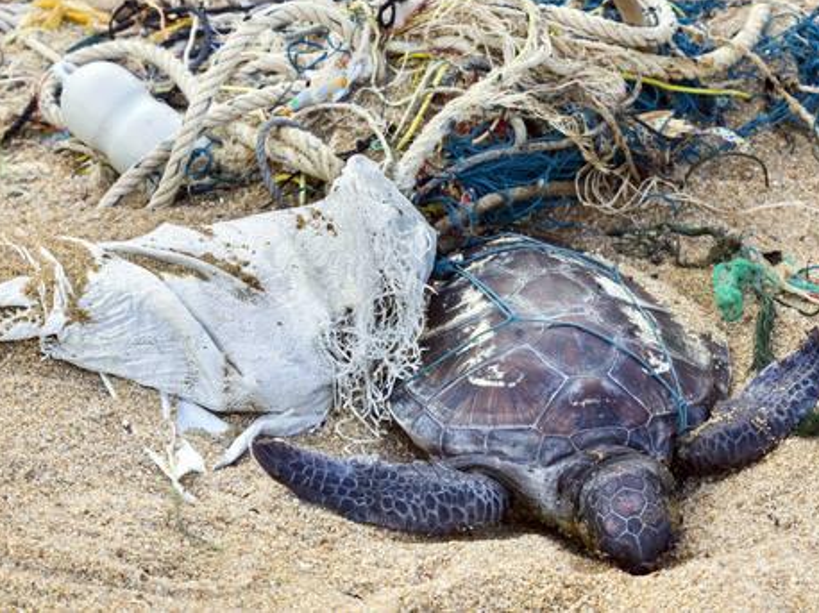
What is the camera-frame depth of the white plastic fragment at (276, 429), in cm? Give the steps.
Edges: (215, 462), (324, 415)
Real span across the line of sight ≈ 27.7 cm
Apparent span = √((324 - 215)² + (462 - 415)²) = 119 px
Focal length ≈ 1140 px
Distance = focal length · real span / apparent span = 1140 · 27.7 / 119 = 265.4 cm
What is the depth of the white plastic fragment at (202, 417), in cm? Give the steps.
Edges: (175, 417), (229, 426)
Real span across the line of sight ≈ 12.6 cm
Apparent span = √((229 - 175)² + (426 - 417)²) = 55 px
Distance = focal length · real span / apparent span = 1140 · 12.6 / 55 = 261.2 cm
